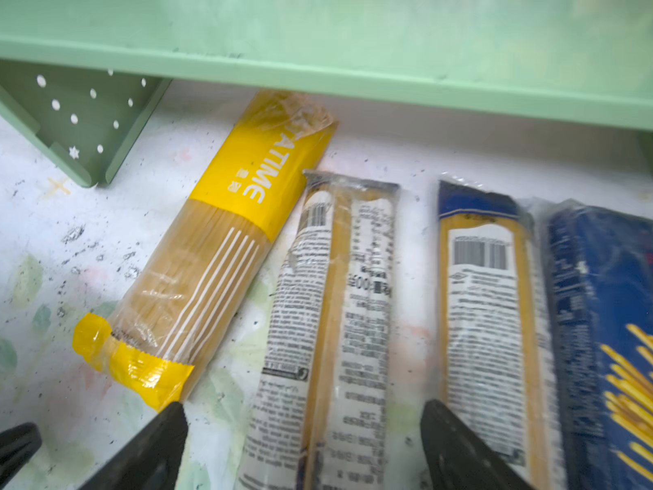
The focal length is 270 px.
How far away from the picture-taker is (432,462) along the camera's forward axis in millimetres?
86

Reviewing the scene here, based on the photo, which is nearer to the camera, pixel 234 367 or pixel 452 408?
pixel 452 408

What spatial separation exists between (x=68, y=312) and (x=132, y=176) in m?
0.124

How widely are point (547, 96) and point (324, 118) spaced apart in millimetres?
181

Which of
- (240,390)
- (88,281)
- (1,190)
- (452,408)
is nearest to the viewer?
(452,408)

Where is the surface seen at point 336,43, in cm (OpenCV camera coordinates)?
(0.4, -8.3, 12.7)

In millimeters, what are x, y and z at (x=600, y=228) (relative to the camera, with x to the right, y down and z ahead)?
(177, -10, 195)

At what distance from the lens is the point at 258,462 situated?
0.138 m

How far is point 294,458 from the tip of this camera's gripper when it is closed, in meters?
0.064

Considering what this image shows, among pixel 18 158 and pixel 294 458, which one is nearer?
pixel 294 458

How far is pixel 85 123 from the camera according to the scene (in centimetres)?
22.4

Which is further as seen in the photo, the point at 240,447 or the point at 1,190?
the point at 1,190

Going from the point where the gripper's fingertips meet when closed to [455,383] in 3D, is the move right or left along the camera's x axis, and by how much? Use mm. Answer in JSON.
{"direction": "right", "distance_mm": 81}

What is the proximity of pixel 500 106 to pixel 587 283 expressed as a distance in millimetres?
132

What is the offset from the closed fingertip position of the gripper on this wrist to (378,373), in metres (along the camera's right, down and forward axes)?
(0.038, 0.013, 0.064)

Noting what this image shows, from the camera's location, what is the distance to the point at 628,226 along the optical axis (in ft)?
0.639

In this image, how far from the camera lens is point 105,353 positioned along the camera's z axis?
15.0 centimetres

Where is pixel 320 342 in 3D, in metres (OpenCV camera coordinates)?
(-0.004, 0.054, 0.160)

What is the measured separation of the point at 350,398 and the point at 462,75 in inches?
5.90

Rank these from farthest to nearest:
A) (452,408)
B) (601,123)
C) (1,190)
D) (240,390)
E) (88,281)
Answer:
(1,190) > (88,281) > (240,390) > (452,408) > (601,123)

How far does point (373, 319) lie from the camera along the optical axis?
0.169 meters

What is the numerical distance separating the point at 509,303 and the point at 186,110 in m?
0.330

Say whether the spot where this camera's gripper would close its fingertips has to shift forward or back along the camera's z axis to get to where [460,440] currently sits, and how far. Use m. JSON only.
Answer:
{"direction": "back", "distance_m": 0.017}

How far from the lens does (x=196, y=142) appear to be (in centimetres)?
27.0

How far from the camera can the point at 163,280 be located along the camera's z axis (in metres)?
0.171

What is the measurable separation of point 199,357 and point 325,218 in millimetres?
119

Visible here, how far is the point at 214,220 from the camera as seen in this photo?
195mm
